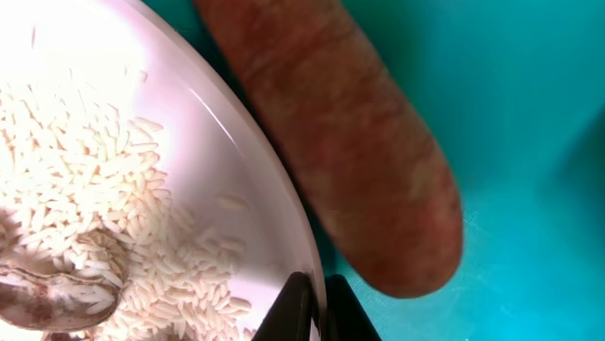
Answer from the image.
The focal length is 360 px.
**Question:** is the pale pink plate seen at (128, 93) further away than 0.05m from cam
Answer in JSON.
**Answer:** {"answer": true}

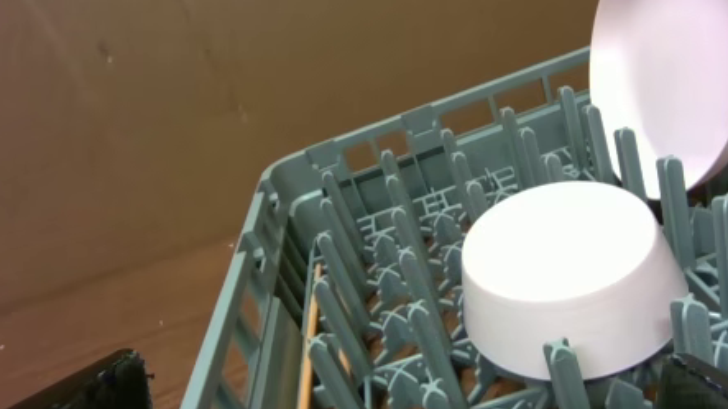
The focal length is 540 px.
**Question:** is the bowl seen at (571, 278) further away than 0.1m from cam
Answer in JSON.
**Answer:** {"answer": true}

